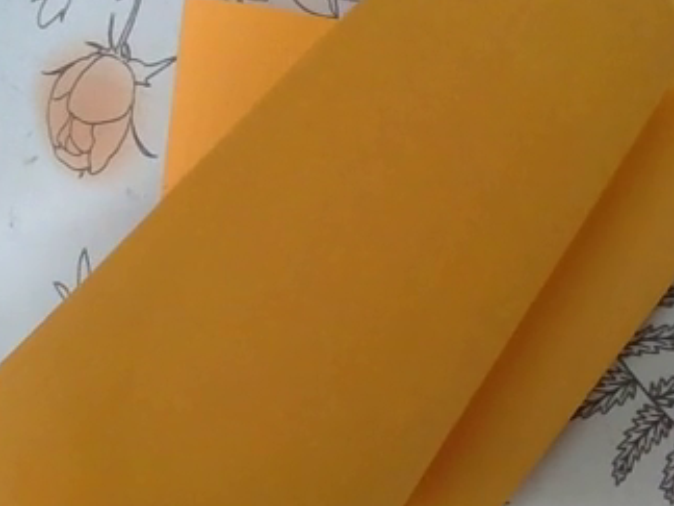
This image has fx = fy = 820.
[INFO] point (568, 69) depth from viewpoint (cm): 8.0
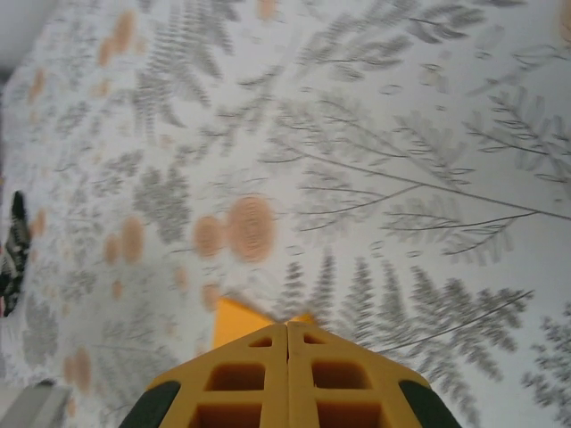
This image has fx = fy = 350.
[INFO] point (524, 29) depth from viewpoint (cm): 12.2
